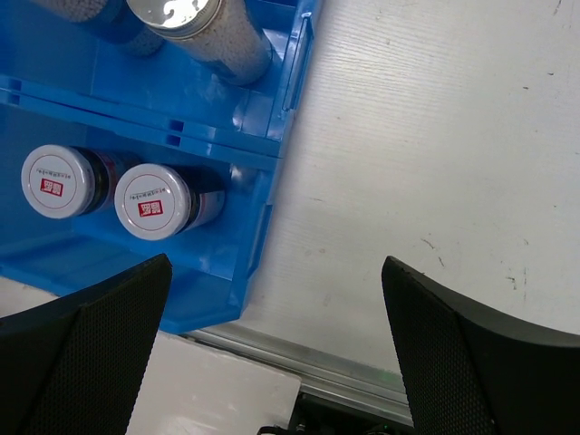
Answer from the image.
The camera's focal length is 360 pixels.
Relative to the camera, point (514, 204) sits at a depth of three hundred twenty-four millimetres.
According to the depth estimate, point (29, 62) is two hundred ninety-nine millimetres from the camera.
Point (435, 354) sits ninety-four millimetres from the camera.
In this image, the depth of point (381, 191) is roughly three hundred forty-three millimetres.
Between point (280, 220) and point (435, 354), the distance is two hundred seventy-six millimetres.
